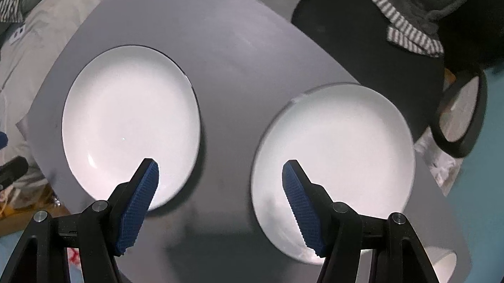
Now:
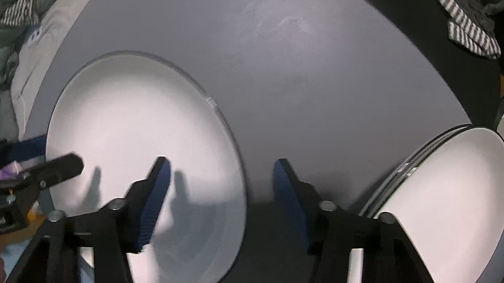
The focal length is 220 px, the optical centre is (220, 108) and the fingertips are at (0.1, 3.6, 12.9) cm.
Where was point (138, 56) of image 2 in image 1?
[136, 46]
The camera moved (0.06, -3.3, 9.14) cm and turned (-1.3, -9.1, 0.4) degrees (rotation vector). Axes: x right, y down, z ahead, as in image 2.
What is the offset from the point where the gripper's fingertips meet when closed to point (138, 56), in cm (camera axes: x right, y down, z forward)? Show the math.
Same point in image 1: (136, 46)
Lens distortion: too large to triangulate
Depth by eye ≈ 12.1 cm
Right of the camera ≈ -4.8 cm
Down from the camera ≈ -3.1 cm
Offset = (right, down, depth) − fingertips = (-4.8, -3.1, 12.1) − (0.1, 3.6, 12.9) = (-4.9, -6.7, -0.8) cm
Would closing now pinch that exact spot? no
